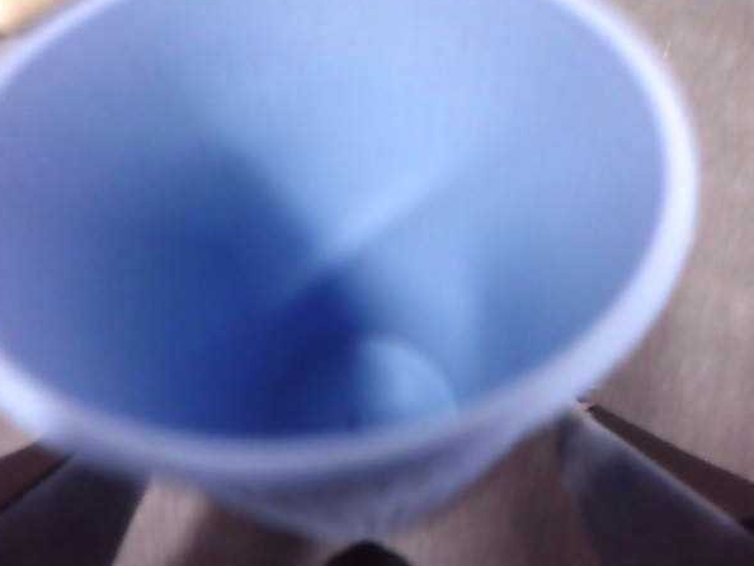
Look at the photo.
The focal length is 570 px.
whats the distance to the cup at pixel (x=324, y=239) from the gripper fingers Roughly 3.8 cm.
